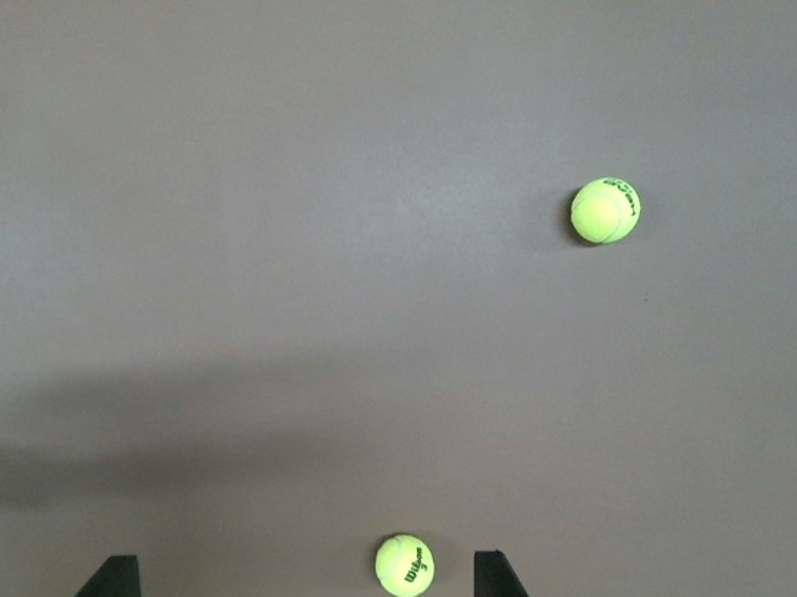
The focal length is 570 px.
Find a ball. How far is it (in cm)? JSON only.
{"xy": [402, 561], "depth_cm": 64.1}
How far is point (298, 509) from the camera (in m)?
0.69
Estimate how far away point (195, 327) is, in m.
0.66
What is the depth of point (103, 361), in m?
0.67
